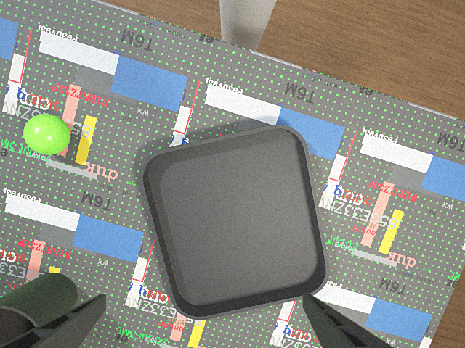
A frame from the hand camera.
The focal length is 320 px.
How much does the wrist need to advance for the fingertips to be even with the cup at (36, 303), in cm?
15.5
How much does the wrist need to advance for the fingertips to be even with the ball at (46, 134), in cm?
16.1
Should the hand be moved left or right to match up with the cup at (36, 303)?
left
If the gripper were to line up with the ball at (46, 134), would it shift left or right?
left
